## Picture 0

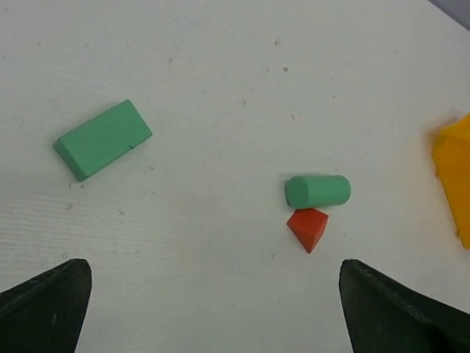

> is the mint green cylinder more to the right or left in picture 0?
right
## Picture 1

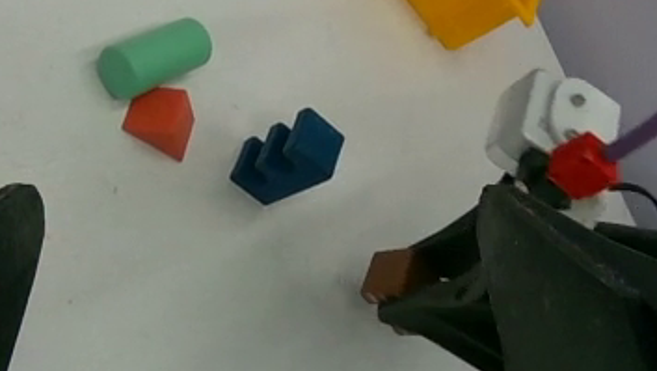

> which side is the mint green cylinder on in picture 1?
left
